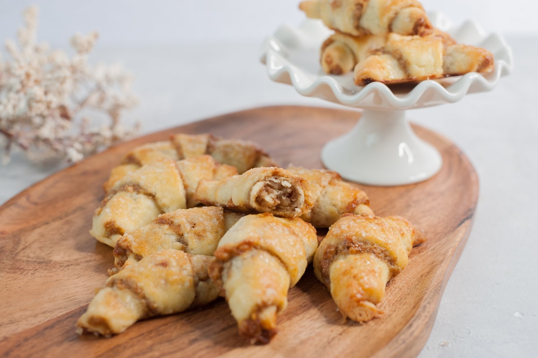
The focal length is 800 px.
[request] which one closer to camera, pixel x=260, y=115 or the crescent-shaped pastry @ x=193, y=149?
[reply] The crescent-shaped pastry @ x=193, y=149, by the look of it.
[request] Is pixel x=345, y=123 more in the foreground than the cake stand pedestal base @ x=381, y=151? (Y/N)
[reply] N
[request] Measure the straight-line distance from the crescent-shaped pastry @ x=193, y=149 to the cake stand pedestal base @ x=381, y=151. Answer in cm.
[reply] Somewhere around 12.3 cm.
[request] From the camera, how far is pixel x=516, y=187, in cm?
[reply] Its depth is about 54.4 cm.
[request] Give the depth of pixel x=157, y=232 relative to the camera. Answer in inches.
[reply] About 16.2 in.
